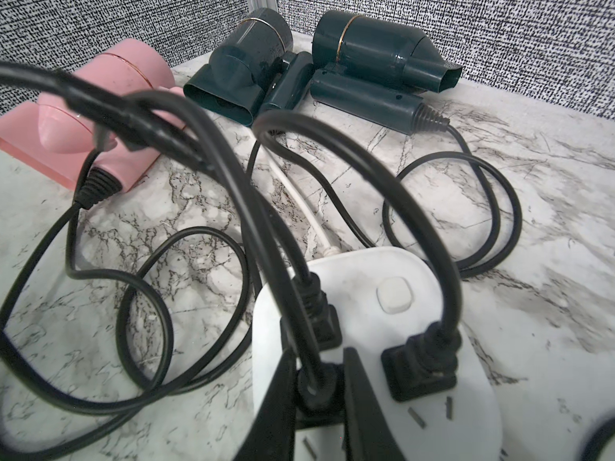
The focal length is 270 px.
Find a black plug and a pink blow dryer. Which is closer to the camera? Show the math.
Black plug: at (421, 364), depth ≈ 8.9 cm
Pink blow dryer: at (39, 132), depth ≈ 20.7 cm
Comparison: 8.9 < 20.7
Closer to the camera: black plug
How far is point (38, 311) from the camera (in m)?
0.168
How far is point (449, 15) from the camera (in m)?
0.345
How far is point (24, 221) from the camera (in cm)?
20.4
